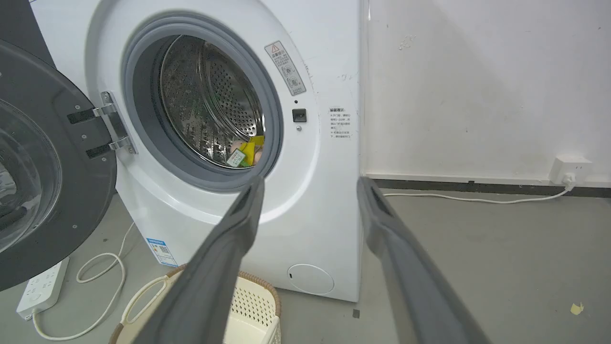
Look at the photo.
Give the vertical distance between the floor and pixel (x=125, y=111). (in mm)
Its height is 506 millimetres.
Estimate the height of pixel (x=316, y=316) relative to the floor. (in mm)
Its height is 0 millimetres.
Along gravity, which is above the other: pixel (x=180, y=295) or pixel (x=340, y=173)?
It's pixel (x=180, y=295).
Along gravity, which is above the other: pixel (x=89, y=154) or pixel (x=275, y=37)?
Pixel (x=275, y=37) is higher.
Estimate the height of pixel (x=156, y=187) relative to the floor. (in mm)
Its height is 321 millimetres.
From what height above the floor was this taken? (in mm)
The camera is at 592 millimetres.
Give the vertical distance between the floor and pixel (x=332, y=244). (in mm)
It's 220 millimetres up.
